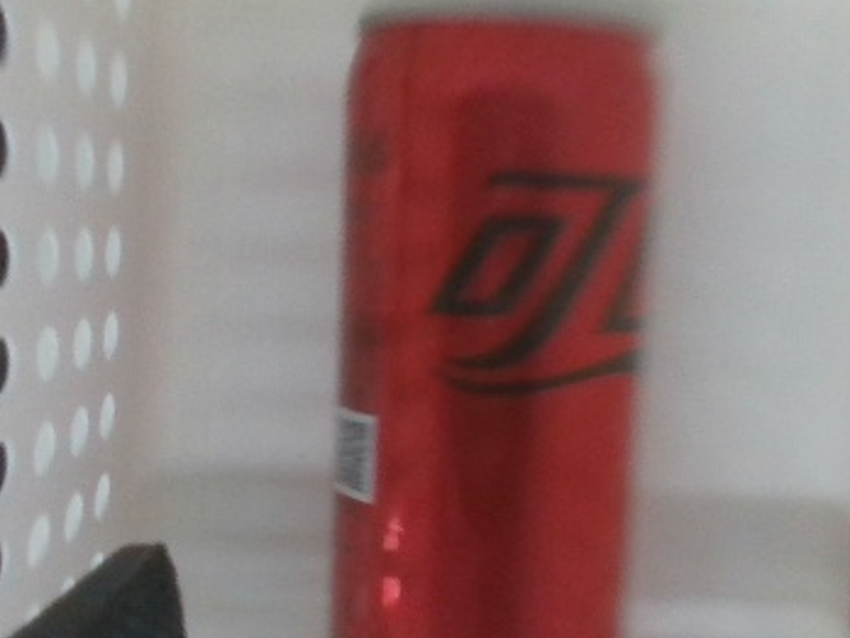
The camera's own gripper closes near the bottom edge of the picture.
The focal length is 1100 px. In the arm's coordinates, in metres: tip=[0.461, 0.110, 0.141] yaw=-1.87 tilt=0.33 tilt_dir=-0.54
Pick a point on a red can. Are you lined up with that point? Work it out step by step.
Red can: pixel (492, 382)
Where the gripper would land: (487, 509)
Error right in the picture ≈ 0.001 m
Error up in the picture ≈ 0.021 m
Picture right, in the arm's axes = (cos(yaw), sin(yaw)) = (cos(-1.87), sin(-1.87)) = (-0.295, -0.956)
Picture up, in the arm's axes = (-sin(yaw), cos(yaw)) = (0.956, -0.295)
Move = error right * picture right + error up * picture up = 0.001 * (-0.295, -0.956) + 0.021 * (0.956, -0.295) = (0.020, -0.007) m
Goal = tip + move = (0.461, 0.110) + (0.020, -0.007) = (0.481, 0.103) m
Distance to move = sqrt(0.020^2 + (-0.007)^2) = 0.021 m
Lined up (within 0.02 m)? 0.021 >= 0.02, so no
